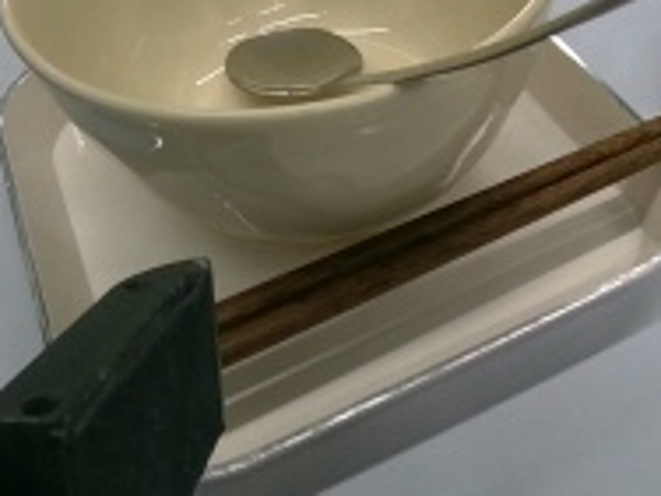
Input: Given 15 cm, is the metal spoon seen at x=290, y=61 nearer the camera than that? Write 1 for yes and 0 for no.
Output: 0
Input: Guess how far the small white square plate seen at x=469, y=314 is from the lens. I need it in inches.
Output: 7.0 in.
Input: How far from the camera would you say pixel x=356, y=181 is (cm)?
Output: 15.2 cm.
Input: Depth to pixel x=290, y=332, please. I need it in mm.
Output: 159 mm.
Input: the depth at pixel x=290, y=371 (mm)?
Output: 176 mm.
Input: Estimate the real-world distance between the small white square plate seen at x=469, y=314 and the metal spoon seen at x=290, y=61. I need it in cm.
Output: 8.8 cm.
